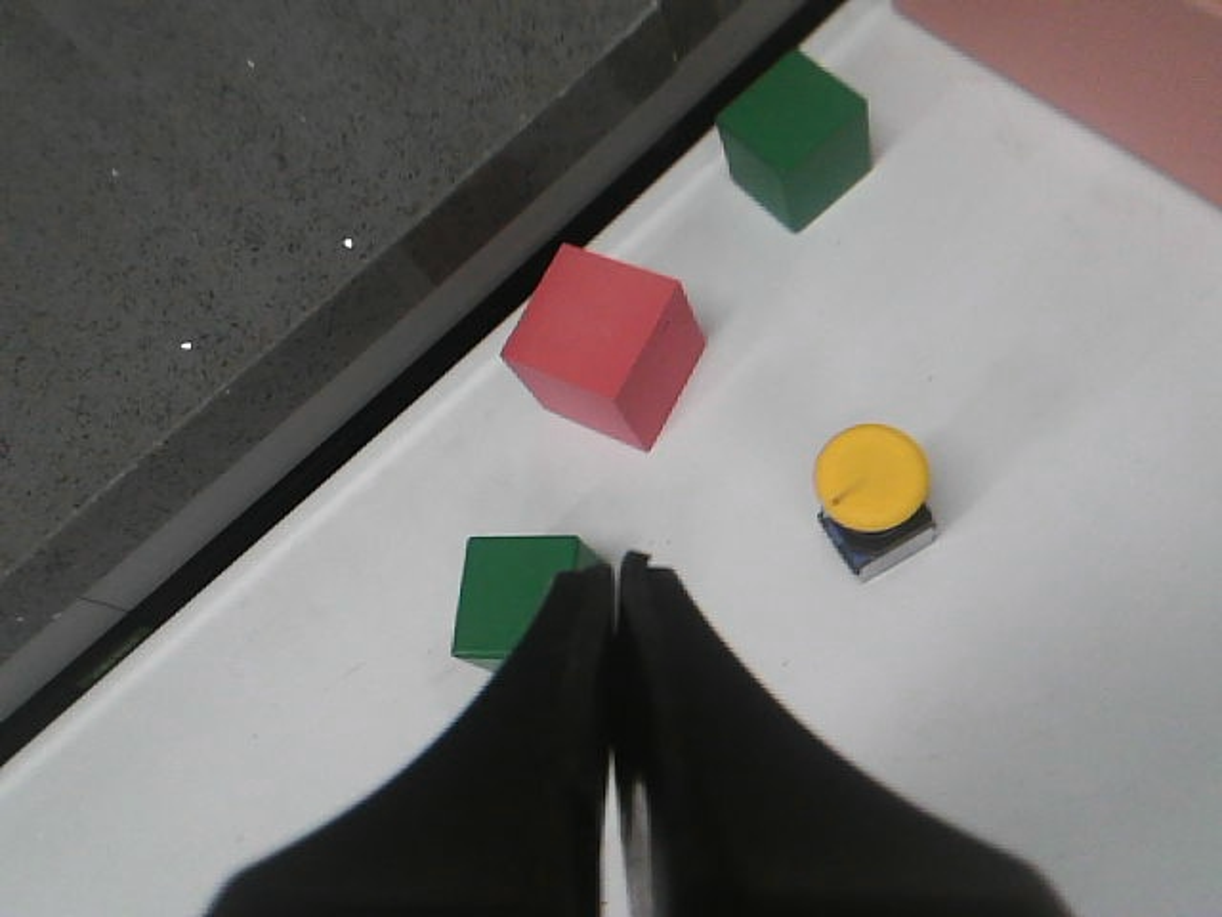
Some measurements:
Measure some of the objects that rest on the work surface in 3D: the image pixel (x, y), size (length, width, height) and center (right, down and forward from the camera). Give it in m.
1. red cube: [610, 346], [0.065, 0.063, 0.059], [0.000, -0.045, 0.420] m
2. green cube: [797, 138], [0.054, 0.051, 0.051], [0.086, -0.142, 0.434] m

